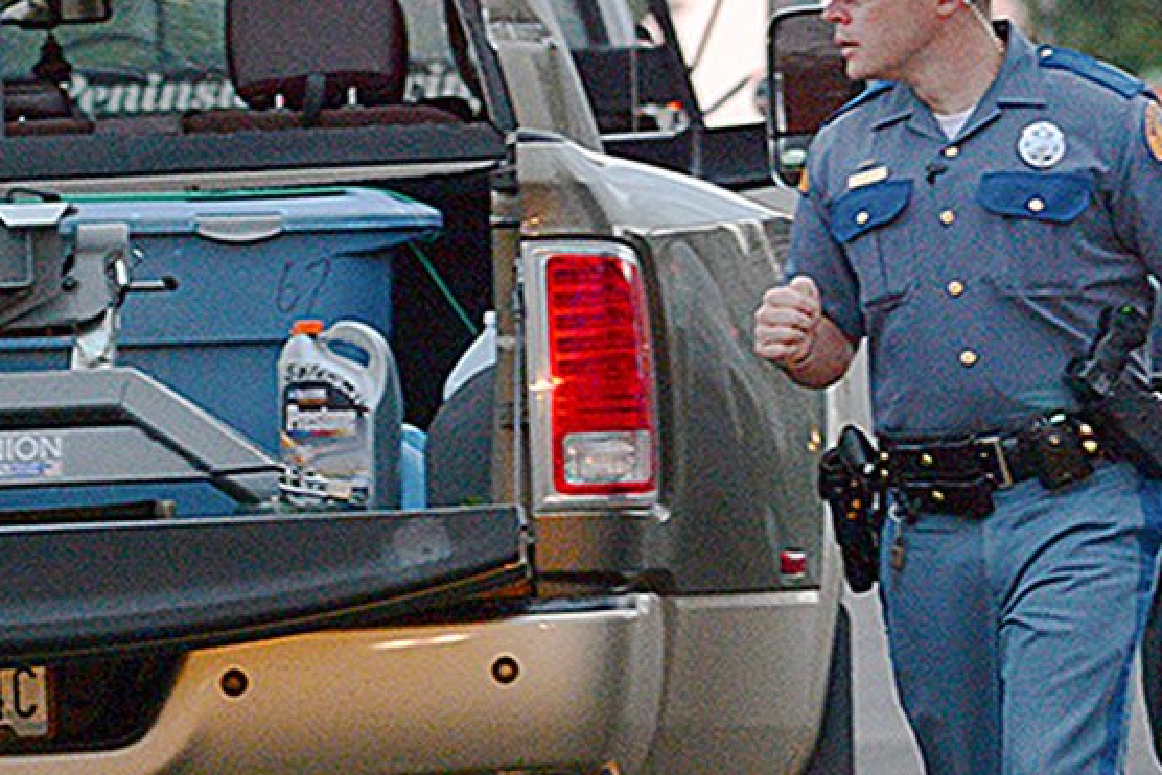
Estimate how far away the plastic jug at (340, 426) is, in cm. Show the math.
Edges: (348, 320), (348, 506)
Actual size ≈ 23.4 cm
Size in pixels = 506 − 320 = 186 px
Focal length ≈ 8760 px
Distance = focal length × actual size ÷ size in pixels = 8760 × 23.4 ÷ 186 = 1102.1 cm
